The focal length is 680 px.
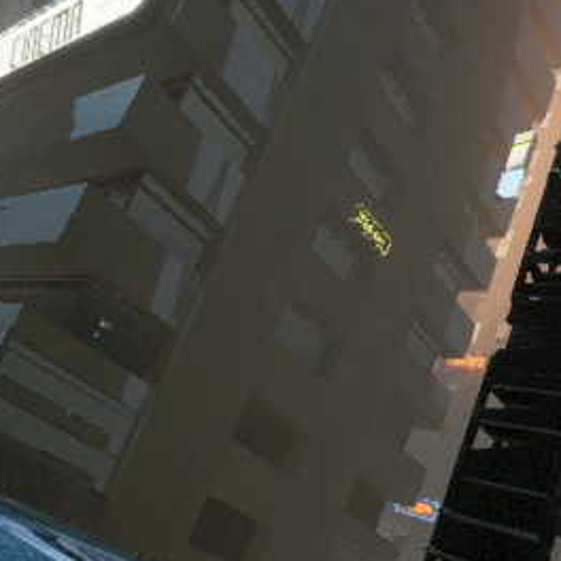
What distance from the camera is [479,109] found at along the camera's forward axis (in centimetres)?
2730

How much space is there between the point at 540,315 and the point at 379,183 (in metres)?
16.1

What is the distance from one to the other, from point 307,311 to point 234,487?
5.60 m

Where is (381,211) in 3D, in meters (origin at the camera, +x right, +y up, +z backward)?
(3.02, 2.07, -22.67)

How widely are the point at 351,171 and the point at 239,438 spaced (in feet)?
28.6

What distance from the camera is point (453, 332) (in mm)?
26406

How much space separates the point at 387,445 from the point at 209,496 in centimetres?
768

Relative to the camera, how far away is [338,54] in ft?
68.4

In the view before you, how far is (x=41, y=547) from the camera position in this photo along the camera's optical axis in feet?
18.5

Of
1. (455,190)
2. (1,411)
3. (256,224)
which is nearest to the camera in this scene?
(1,411)

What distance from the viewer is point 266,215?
18.6m

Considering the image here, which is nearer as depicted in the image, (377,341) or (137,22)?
(137,22)

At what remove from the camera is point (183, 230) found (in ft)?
55.9

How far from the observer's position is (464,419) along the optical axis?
37.5m

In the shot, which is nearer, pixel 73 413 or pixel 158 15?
pixel 73 413

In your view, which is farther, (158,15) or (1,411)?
(158,15)

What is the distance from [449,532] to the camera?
7.05 metres

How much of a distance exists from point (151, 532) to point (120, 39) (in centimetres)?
1224

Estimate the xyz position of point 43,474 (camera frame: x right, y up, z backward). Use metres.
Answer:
(-4.96, -4.08, -13.32)

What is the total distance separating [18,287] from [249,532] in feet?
31.2

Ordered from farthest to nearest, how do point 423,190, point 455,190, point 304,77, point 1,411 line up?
point 455,190, point 423,190, point 304,77, point 1,411

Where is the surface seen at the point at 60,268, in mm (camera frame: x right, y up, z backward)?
(-5133, 255, -15282)

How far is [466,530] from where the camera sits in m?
6.98
